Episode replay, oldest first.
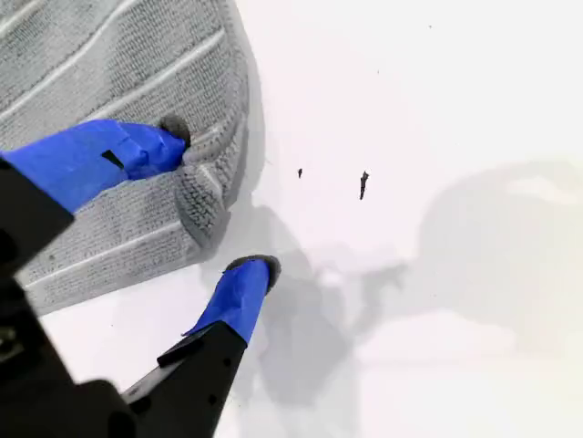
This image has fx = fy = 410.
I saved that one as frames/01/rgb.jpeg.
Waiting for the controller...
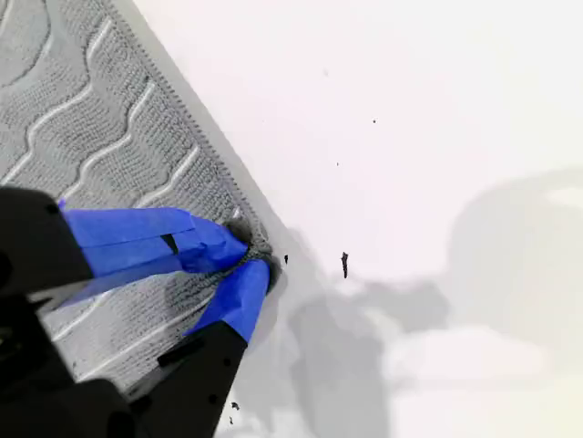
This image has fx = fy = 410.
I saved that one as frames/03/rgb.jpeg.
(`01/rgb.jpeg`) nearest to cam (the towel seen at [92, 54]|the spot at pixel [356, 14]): spot at pixel [356, 14]
